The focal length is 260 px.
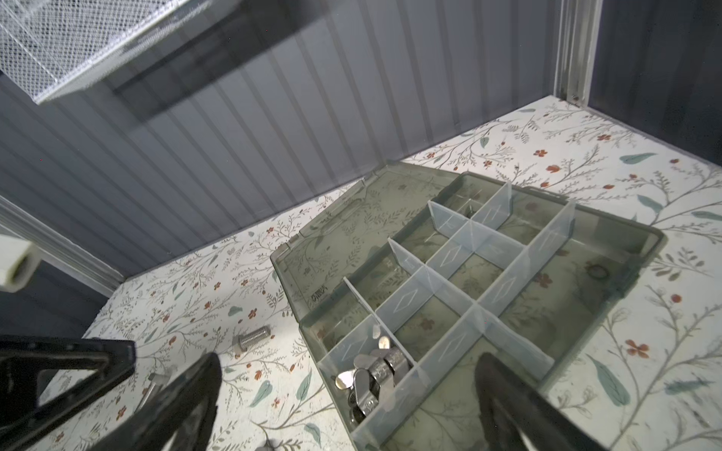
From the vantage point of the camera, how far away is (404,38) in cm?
43.5

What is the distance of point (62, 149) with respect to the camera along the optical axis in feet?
1.61

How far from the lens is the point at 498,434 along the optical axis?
0.285 feet

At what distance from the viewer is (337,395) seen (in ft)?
0.80

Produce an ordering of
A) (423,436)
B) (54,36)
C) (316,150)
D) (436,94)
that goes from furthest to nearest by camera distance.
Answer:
(316,150) → (436,94) → (54,36) → (423,436)

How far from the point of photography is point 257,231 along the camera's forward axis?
0.58m

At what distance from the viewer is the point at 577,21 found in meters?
0.43

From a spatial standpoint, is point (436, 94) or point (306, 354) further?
point (436, 94)

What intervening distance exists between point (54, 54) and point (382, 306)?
50.4cm

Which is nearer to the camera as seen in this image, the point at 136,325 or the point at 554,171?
the point at 554,171

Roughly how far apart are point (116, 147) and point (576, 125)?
846mm

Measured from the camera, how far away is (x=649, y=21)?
34.6cm

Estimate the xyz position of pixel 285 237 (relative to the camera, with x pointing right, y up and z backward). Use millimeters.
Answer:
(-158, -22, -520)

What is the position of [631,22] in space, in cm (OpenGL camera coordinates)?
(37.4, 26.4, -36.9)

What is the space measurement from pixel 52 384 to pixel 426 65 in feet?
3.09

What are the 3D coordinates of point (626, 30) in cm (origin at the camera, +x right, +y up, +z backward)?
(37.7, 26.0, -37.8)

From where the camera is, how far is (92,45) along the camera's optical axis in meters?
0.30

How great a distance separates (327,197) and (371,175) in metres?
0.11

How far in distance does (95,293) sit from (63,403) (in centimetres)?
79.8

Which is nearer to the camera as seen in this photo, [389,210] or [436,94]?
[389,210]

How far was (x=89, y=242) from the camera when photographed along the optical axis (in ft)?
2.12

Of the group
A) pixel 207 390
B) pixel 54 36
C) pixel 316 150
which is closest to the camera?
pixel 207 390

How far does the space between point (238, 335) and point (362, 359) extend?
23.6cm
